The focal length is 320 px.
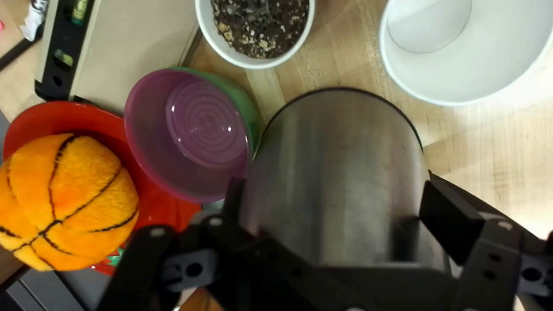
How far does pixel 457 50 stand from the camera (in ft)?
0.708

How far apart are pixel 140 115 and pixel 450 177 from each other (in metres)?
0.284

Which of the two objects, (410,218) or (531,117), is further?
(531,117)

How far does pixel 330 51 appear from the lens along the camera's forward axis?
254 mm

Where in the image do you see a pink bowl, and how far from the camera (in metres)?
[192, 134], 0.305 metres

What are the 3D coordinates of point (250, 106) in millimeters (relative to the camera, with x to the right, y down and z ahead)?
(-21, -41, 261)

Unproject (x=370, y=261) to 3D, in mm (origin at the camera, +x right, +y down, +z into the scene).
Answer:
(37, 42, 126)

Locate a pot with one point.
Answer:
[255, 64]

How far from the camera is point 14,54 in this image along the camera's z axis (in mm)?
320

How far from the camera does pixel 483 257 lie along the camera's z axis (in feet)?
0.297

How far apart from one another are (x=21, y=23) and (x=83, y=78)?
7.6cm

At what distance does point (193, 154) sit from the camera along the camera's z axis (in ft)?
1.032

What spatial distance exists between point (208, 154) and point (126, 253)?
22.0 cm

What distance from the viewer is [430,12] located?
0.224m

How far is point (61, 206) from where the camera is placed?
0.285 metres

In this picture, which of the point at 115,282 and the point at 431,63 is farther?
the point at 431,63

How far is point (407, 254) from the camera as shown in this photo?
0.135m

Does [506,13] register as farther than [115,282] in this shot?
Yes

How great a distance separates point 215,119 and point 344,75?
0.395ft
